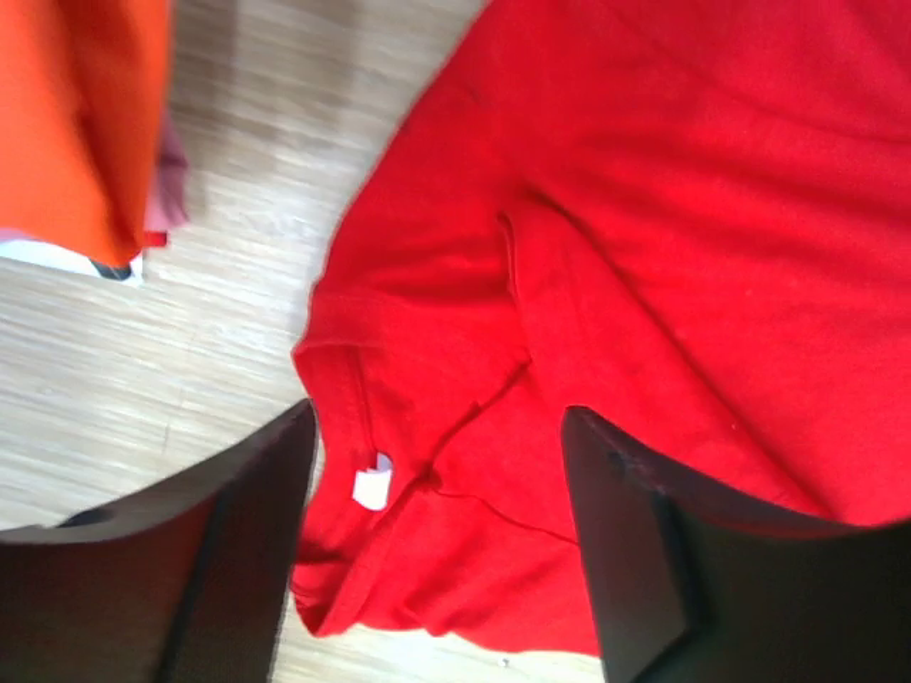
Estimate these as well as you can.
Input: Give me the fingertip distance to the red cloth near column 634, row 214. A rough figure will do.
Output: 107 millimeters
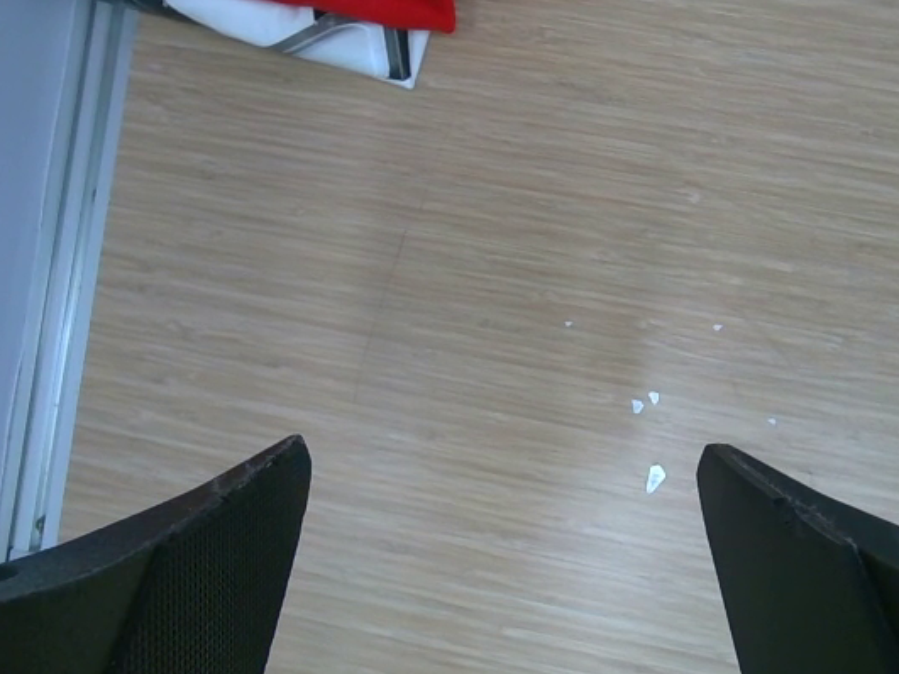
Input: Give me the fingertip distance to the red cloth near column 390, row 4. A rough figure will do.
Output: 290 millimeters
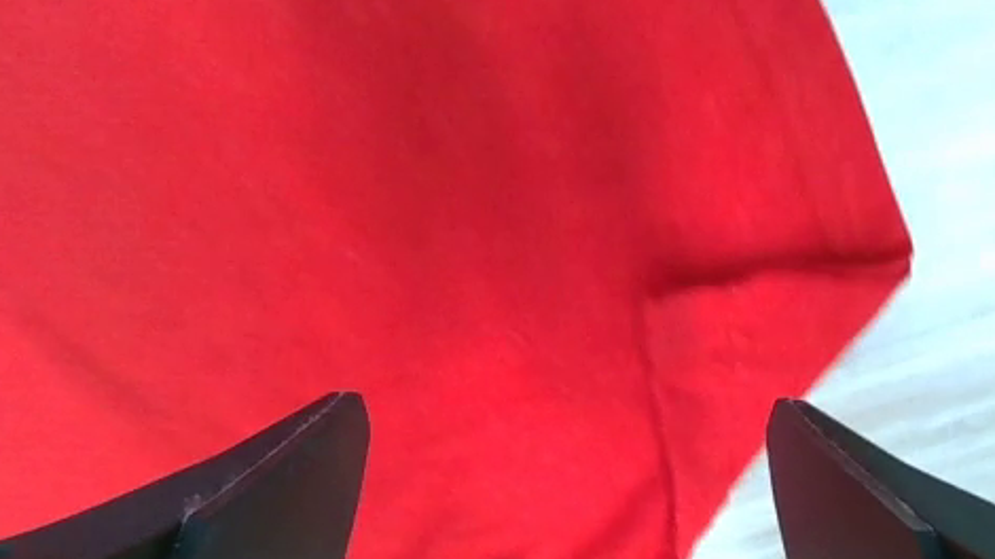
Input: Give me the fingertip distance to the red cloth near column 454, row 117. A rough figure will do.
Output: 88 millimeters
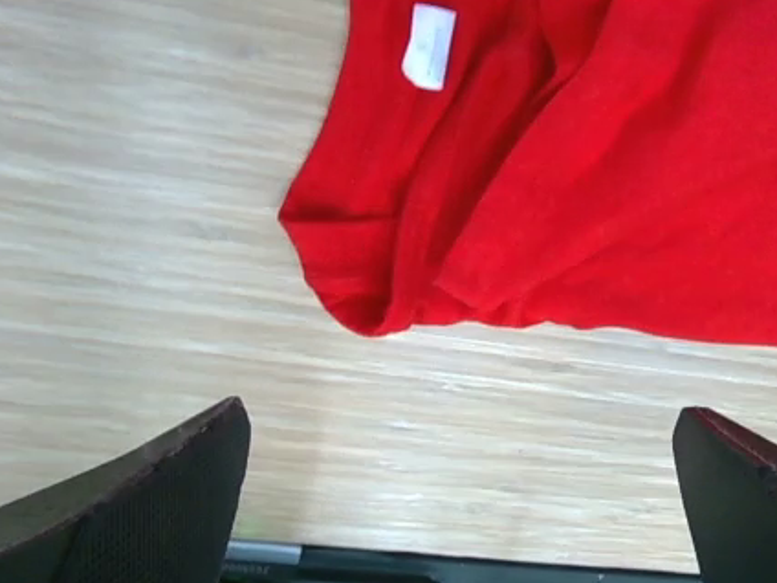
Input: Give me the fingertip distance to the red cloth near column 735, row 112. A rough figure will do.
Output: 189 millimeters
